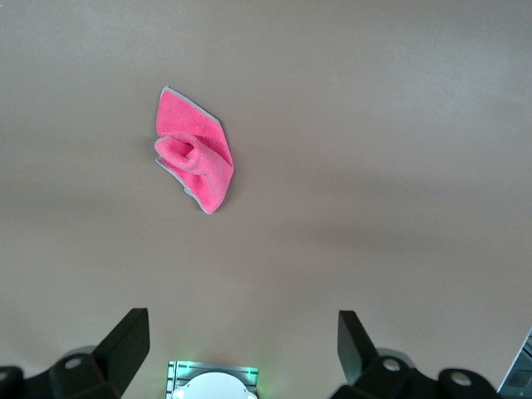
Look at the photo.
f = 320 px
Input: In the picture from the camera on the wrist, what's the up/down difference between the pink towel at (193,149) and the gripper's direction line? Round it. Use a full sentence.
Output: Relative to where the jaws point in the wrist view, the pink towel at (193,149) is 10 cm up.
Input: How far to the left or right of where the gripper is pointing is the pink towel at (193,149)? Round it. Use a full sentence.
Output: The sideways correction needed to align the end effector with the pink towel at (193,149) is 9 cm to the left.
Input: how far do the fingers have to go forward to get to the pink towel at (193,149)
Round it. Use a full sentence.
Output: To be level with the pink towel at (193,149), the gripper must still advance 31 cm.
